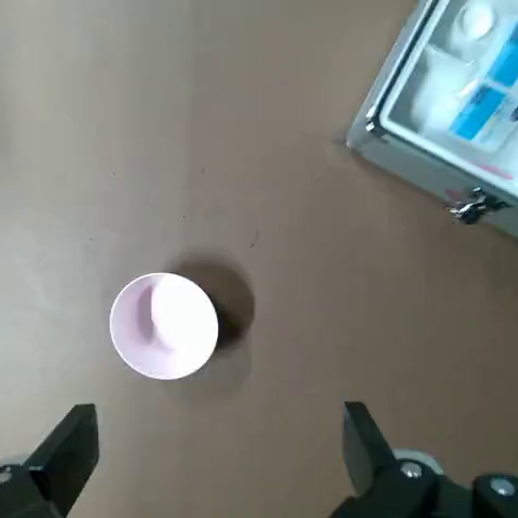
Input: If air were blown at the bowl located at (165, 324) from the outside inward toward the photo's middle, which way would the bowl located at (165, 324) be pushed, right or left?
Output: Right.
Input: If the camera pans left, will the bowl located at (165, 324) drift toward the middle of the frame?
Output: Yes.
